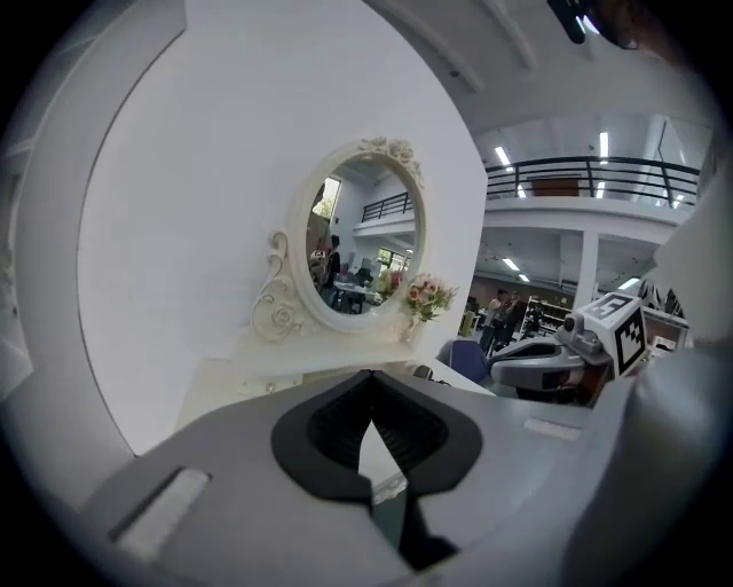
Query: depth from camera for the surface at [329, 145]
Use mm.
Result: 421 millimeters
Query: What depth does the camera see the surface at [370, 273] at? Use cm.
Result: 63.9 centimeters
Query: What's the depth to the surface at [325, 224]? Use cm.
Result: 49.6 centimeters
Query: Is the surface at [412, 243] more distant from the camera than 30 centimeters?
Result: Yep
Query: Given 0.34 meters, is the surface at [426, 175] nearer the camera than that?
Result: Nope
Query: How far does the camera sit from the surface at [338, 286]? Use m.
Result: 0.568 meters
